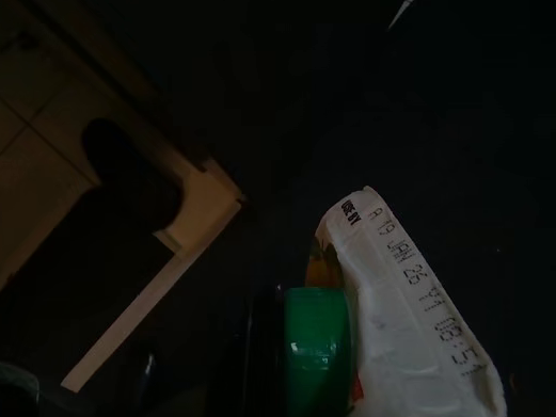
Q: The point at (x=441, y=231) and the point at (x=372, y=203): which one is nearer to the camera?
A: In the depth comparison of the point at (x=441, y=231) and the point at (x=372, y=203), the closer one is the point at (x=372, y=203).
Q: Work out how far the carton near (x=404, y=318) is from the point at (x=441, y=231). Round it.
A: In the real scene, the carton near (x=404, y=318) and the point at (x=441, y=231) are separated by 60 centimetres, point to point.
Q: Which has more distance from the camera: the carton near (x=404, y=318) or the point at (x=112, y=318)?
A: Checking the point at (x=112, y=318) against the carton near (x=404, y=318), the farther from the camera turns out to be the point at (x=112, y=318).
Q: Which one is more distant from the lens: the point at (x=377, y=311) or the point at (x=41, y=51)?
A: Between the point at (x=377, y=311) and the point at (x=41, y=51), the one lying at greater depth is the point at (x=41, y=51).
Q: Of the point at (x=465, y=345) and the point at (x=126, y=401), which sits deeper in the scene?
A: Of the point at (x=465, y=345) and the point at (x=126, y=401), the one sitting further away is the point at (x=126, y=401).
Q: Please determine how far apart the point at (x=372, y=203) and the point at (x=465, y=345) are. Round it.
A: The 3D distance between the point at (x=372, y=203) and the point at (x=465, y=345) comes to 4 centimetres.
